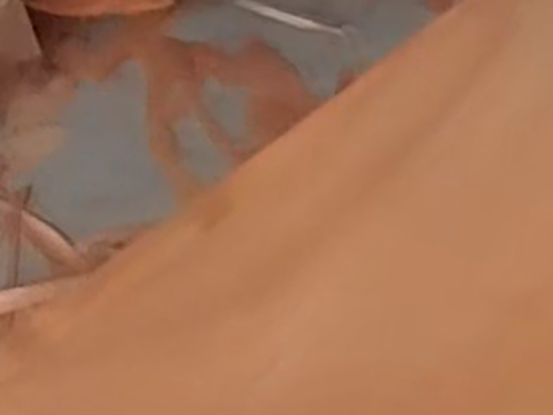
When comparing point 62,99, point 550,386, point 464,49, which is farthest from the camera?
point 62,99

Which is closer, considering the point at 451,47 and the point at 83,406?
the point at 83,406

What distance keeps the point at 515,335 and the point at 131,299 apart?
25.7 cm

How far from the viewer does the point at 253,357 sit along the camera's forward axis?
30.02 inches

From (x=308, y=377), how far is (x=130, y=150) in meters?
1.029

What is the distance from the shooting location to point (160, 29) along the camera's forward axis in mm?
1894

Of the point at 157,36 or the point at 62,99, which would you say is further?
the point at 157,36

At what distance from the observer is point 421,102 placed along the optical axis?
0.900 m

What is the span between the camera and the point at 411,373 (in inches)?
29.19

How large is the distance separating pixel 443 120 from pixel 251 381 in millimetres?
267

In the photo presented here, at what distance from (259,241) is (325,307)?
0.256 feet

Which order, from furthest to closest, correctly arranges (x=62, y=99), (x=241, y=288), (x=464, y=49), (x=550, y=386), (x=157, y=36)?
(x=157, y=36) > (x=62, y=99) > (x=464, y=49) > (x=241, y=288) > (x=550, y=386)

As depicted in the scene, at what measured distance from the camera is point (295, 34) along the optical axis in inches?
78.18

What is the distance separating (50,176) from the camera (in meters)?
1.668

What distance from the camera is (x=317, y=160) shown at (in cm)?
87.9

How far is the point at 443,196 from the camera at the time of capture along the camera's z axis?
2.747 ft

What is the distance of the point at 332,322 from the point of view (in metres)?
0.780

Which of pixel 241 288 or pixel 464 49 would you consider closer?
pixel 241 288

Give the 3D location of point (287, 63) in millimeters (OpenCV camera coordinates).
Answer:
(17, -244, 1939)

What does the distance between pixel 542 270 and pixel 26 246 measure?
0.995 meters

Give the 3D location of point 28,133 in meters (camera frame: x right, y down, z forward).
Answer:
(-0.369, -0.111, 1.671)

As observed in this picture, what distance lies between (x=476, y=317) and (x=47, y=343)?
0.932 ft

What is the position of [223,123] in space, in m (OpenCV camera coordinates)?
(-0.083, -0.133, 1.808)
